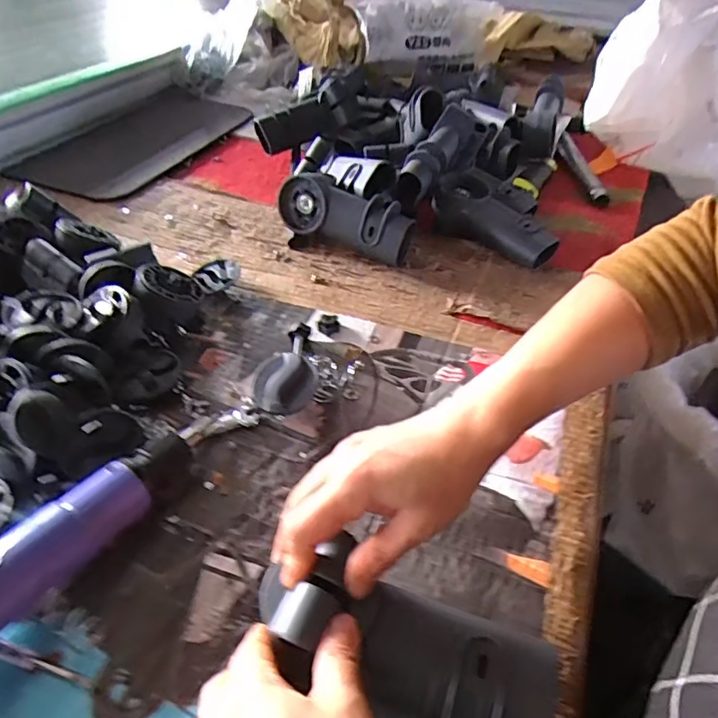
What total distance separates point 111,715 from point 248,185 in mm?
677

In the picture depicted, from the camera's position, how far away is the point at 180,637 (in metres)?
0.318

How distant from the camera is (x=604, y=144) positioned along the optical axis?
0.871 meters

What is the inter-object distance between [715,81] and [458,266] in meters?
0.396

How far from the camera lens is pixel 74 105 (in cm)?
87.1

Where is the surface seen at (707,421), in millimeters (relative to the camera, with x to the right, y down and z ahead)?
(383, 69, 587)

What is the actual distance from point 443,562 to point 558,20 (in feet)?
4.010

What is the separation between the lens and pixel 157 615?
12.78 inches

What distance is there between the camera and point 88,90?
34.43 inches

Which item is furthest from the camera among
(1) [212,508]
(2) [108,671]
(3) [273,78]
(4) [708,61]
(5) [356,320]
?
(3) [273,78]

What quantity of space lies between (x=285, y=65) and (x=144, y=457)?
0.917 m

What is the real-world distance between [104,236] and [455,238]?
1.319ft

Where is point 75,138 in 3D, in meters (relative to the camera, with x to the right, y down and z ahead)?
(-0.469, -0.365, 0.884)

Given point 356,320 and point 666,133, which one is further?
point 666,133

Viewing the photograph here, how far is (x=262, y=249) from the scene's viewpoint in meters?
0.639

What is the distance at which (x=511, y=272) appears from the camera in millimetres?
604

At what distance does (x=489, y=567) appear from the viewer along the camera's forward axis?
0.352 m

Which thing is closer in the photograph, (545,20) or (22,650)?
(22,650)

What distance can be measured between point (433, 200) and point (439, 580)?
0.460 metres

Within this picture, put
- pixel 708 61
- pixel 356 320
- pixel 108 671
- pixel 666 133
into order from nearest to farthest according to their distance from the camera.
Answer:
1. pixel 108 671
2. pixel 356 320
3. pixel 708 61
4. pixel 666 133

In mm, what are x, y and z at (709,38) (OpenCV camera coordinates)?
(398, -364, 607)

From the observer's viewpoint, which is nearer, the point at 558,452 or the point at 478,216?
the point at 558,452

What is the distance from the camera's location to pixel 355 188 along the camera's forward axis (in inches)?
24.40
